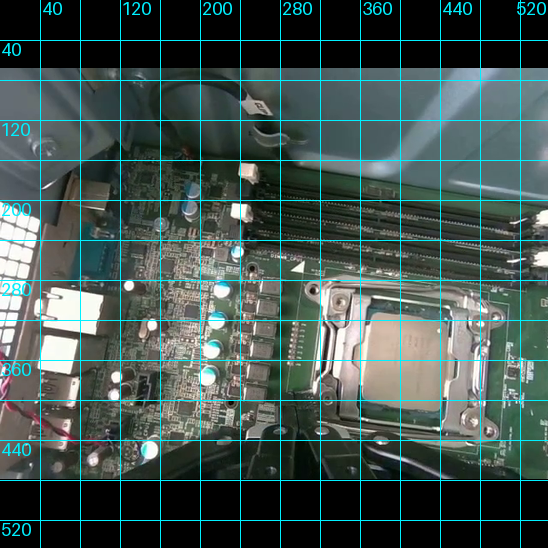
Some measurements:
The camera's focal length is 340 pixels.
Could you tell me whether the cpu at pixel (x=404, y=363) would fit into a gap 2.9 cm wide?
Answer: Nope.
